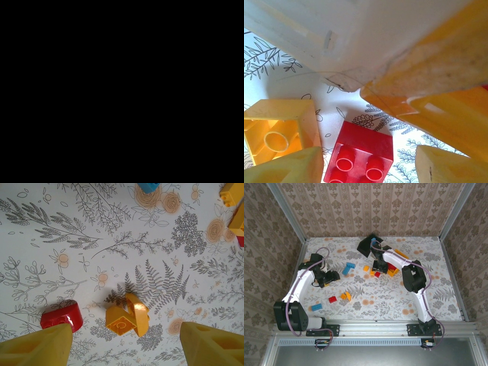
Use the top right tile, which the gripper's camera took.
right shift needed to reach the upturned orange lego at <279, 131>? Yes or no?
No
Under 19 mm from my fingertips to the four-stud red lego at <359, 159>? Yes or no?
Yes
Lateral shift needed to align the end effector with the white bin at <356, 11>? Reply in plain English.
Probably 6 mm to the left.
What vertical correction in the tool frame aligns the tool tip with the upturned orange lego at <279, 131>? Reply in plain English.
Should be 10 mm up.
After a 40 mm push forward along its pointing axis, is the end effector still shy of the white bin at <356, 11>? Yes or no?
No
